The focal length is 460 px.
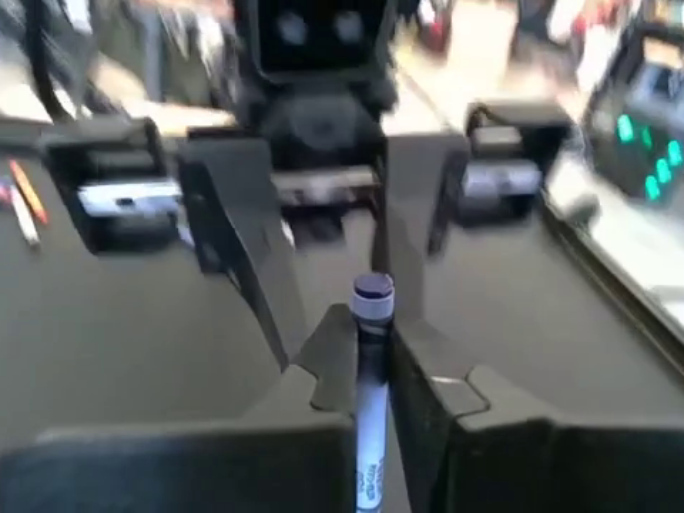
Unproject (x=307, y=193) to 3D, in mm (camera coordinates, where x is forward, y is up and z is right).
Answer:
(171, 23, -13)

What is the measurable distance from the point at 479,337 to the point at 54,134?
1.137ft

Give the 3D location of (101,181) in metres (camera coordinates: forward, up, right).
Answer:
(0.154, 0.026, -0.082)

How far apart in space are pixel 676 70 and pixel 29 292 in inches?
151.10

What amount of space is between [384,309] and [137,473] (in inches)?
2.90

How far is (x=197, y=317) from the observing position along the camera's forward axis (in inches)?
13.86

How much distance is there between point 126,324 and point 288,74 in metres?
0.249

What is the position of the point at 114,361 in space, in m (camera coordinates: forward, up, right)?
(0.304, -0.070, -0.153)

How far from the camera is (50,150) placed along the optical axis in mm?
140

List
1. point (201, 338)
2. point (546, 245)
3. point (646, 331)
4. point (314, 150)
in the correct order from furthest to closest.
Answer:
point (546, 245)
point (646, 331)
point (201, 338)
point (314, 150)

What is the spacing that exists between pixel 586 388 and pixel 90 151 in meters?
0.381

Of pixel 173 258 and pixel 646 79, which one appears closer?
pixel 173 258

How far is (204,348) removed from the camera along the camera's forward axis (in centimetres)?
32.8

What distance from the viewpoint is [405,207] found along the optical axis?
158 mm

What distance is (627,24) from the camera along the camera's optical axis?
3.289 m

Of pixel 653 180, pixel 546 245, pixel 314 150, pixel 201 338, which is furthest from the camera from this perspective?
pixel 653 180

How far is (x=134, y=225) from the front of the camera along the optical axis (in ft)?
0.571

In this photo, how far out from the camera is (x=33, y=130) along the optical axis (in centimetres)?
51.4

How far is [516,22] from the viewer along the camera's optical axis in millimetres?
4554

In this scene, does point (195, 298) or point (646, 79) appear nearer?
point (195, 298)

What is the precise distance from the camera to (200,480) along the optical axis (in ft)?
0.133

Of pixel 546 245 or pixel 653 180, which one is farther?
pixel 653 180

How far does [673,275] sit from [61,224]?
266.8cm
